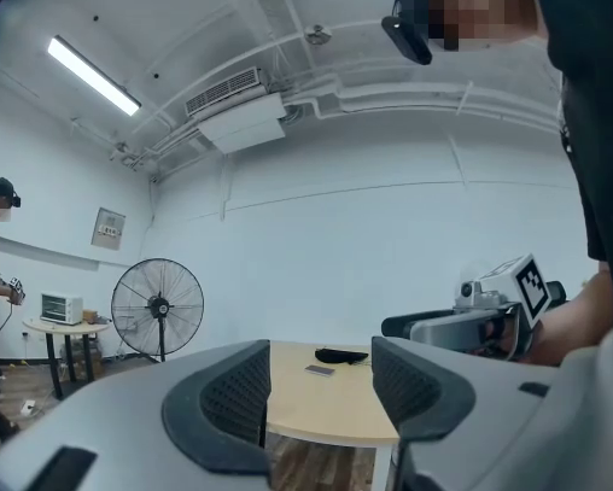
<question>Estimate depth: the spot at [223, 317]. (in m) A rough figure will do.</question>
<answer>It's 1.8 m away.</answer>
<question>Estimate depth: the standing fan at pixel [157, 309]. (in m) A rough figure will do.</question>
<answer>It's 1.2 m away.</answer>
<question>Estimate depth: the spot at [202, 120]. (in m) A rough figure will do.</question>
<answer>It's 1.7 m away.</answer>
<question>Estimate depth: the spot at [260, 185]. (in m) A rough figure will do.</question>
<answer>It's 2.1 m away.</answer>
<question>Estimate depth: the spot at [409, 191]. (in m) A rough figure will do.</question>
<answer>It's 1.6 m away.</answer>
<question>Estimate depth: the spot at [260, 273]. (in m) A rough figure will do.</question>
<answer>It's 1.8 m away.</answer>
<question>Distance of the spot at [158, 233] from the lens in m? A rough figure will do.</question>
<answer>2.6 m, roughly.</answer>
